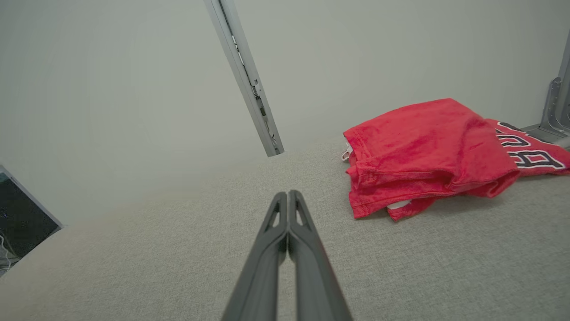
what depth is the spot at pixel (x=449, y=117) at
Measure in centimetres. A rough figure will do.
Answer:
Roughly 26 centimetres.
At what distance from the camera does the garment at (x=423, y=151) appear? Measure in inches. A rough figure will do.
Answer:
Roughly 9 inches.
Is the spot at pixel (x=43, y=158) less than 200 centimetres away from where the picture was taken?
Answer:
Yep.
